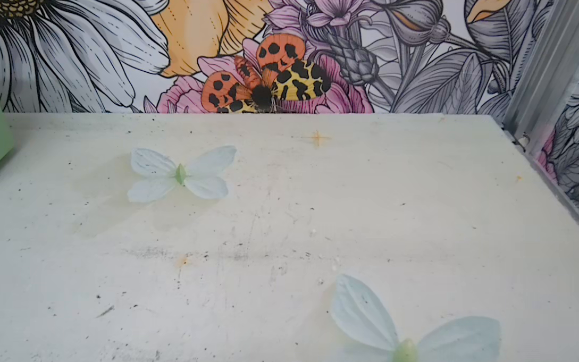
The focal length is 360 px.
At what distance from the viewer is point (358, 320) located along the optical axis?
8.68 inches

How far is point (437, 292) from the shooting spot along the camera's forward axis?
240 mm

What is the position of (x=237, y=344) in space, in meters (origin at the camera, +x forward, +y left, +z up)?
(0.204, 0.032, -0.093)

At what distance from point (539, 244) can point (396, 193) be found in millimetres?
112

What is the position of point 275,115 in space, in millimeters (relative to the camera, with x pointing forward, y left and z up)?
(428, 18, 67)

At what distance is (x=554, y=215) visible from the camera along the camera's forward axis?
304 millimetres

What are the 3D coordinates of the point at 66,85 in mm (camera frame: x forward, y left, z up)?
(437, 268, 104)

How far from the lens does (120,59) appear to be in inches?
16.70

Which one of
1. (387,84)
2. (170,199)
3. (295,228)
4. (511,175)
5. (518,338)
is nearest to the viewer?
(518,338)

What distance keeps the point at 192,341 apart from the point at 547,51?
0.445 metres

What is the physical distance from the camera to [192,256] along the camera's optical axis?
258 mm

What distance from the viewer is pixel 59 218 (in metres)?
0.286

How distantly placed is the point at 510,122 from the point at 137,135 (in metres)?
0.434

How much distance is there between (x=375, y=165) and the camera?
1.162 feet

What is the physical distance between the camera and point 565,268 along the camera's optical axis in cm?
26.0

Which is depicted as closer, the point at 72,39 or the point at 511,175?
the point at 511,175

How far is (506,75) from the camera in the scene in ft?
1.464

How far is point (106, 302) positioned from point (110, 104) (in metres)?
0.297

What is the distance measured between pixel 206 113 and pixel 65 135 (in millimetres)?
152

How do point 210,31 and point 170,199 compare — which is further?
point 210,31

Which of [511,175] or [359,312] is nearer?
[359,312]

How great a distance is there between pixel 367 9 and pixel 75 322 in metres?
0.380

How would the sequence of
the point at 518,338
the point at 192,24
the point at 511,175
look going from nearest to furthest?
the point at 518,338, the point at 511,175, the point at 192,24
